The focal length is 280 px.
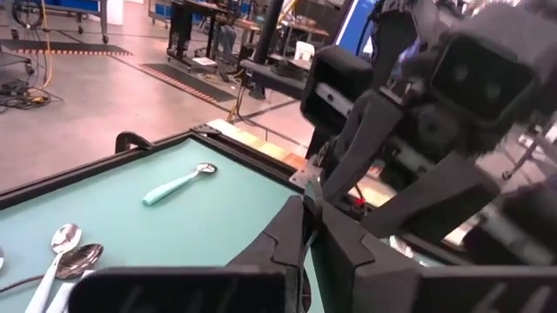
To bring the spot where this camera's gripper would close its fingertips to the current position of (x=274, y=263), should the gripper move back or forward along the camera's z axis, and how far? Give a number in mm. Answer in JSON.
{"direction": "back", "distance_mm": 51}

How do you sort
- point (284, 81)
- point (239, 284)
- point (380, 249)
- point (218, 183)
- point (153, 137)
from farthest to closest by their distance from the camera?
point (153, 137) > point (284, 81) > point (218, 183) > point (380, 249) > point (239, 284)

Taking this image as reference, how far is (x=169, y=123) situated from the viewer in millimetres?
2575

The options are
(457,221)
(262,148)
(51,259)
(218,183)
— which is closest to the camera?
(457,221)

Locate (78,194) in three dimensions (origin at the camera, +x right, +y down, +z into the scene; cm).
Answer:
(-32.9, 5.7, 45.5)

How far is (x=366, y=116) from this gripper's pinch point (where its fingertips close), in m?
0.084

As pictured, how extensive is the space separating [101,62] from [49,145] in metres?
2.065

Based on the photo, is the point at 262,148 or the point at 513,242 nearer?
the point at 513,242

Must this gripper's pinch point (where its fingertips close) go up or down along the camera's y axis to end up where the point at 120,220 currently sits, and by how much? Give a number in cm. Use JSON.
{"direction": "down", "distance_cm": 7.6}

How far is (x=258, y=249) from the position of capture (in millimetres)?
65

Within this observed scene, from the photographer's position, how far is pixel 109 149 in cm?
201.1

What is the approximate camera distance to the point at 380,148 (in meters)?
0.162

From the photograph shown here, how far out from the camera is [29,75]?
262.0 cm

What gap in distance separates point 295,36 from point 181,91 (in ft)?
9.290

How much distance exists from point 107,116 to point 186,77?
5.172 feet

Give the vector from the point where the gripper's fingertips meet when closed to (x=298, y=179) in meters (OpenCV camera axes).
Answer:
(0.031, 0.028, 0.543)

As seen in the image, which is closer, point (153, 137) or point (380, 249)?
point (380, 249)

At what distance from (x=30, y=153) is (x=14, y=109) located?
0.669m

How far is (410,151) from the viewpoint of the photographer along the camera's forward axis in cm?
18.0

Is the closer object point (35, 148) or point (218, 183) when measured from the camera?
point (218, 183)

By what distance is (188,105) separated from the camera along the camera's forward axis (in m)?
3.041

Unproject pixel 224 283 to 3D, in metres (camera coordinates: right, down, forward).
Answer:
(-0.007, 0.016, 0.035)

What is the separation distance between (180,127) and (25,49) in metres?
2.103

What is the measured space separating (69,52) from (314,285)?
4.307 meters

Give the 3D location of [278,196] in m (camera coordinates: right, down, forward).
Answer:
(-0.006, 0.079, 0.595)

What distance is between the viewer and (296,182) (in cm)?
64.3

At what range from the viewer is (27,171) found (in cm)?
160.7
